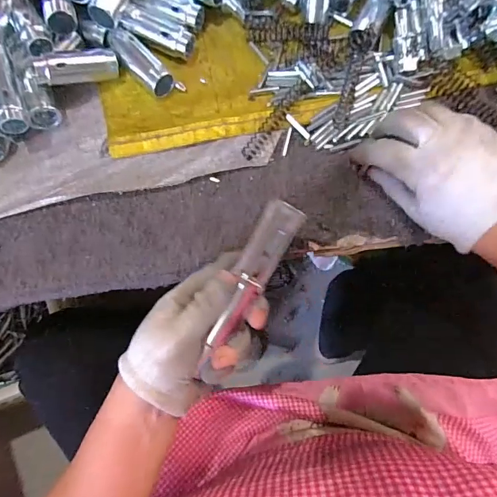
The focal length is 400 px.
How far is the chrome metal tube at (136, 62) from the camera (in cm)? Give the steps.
Edge pixels: (108, 31), (171, 92)
Actual size ≈ 7.9 cm
Size in the image = √((171 - 108)² + (92 - 31)²) = 88 px
Distance from the camera = focal length · actual size / size in the image = 400 · 7.9 / 88 = 35.9 cm
